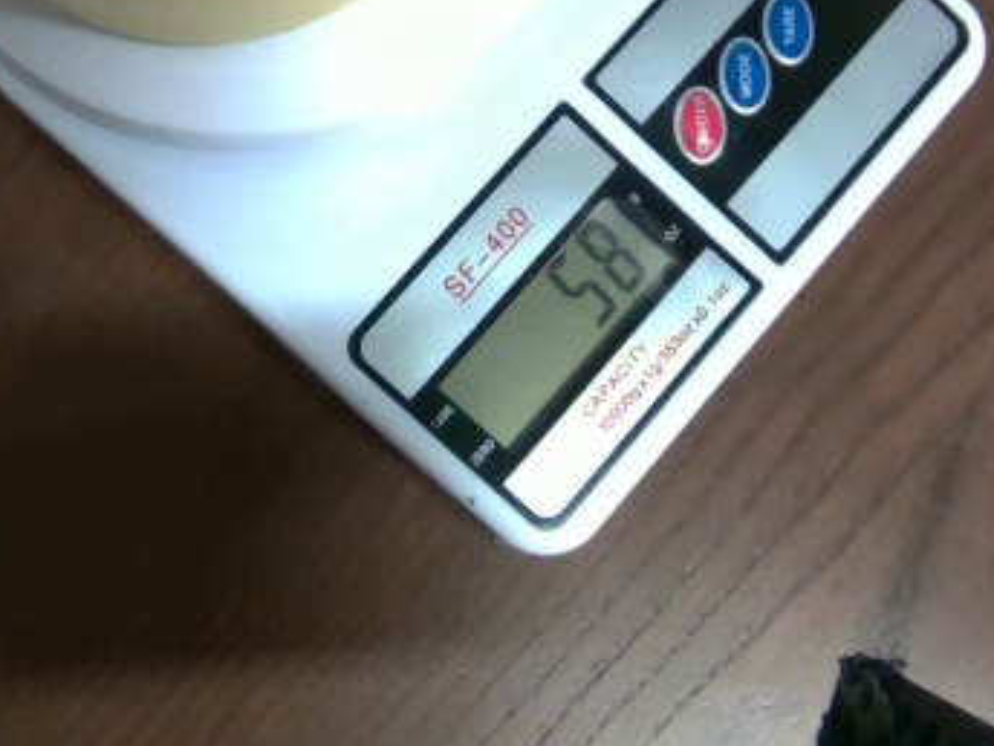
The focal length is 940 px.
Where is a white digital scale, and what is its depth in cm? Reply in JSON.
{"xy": [512, 180], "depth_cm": 18.3}
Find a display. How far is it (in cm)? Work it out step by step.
Pixel: (608, 264)
Edges: (468, 416), (643, 231)
Span in the image = sqrt((643 - 468)^2 + (416 - 231)^2) = 255 px
True span: about 5.1 cm
Depth = focal length * true span / span in the image = 940 * 5.1 / 255 = 18.8 cm
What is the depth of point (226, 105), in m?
0.175
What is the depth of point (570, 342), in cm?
18.0
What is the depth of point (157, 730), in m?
0.182
